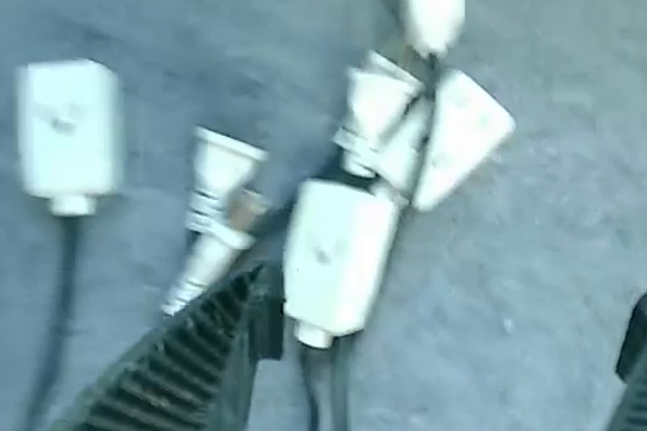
### Judging by the image, how wide do you think the white socket block at (342,225) is?
1.4 in

### Can you estimate how long the white socket block at (342,225) is?
2.2 in

### How far back from the lens is the white socket block at (342,225)?
8.5 in

